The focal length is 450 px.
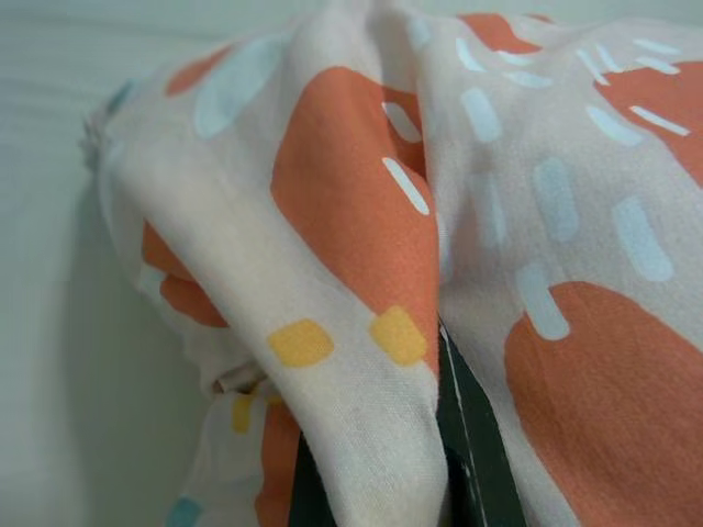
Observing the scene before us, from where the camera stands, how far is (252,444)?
95 mm

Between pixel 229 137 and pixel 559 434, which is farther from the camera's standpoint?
pixel 229 137

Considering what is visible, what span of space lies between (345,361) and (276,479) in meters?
0.04

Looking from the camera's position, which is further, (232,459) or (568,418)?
(232,459)

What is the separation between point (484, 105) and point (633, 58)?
64mm

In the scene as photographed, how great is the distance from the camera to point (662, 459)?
0.07 metres

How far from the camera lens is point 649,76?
0.394 ft

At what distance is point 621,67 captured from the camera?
123mm

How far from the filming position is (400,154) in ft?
0.34

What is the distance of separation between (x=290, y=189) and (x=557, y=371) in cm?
6.0

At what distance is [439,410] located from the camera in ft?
0.23

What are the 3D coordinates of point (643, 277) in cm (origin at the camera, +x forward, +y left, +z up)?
(7.8, -5.1, -0.3)

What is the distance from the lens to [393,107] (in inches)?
4.38

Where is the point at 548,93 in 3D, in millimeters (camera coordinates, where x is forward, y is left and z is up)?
(103, -45, 39)

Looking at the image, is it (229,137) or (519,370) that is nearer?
(519,370)

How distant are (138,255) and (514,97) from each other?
9.9 centimetres

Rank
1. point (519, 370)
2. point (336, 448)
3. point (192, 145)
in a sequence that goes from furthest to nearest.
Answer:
point (192, 145) → point (519, 370) → point (336, 448)

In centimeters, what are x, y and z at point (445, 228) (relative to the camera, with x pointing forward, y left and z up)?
(9.6, -1.9, 0.7)

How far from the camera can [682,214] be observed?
0.263 ft

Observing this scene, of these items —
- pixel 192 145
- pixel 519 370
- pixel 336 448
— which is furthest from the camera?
pixel 192 145

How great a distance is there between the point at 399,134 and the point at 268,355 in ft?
0.21

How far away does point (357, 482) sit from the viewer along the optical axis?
2.33 inches
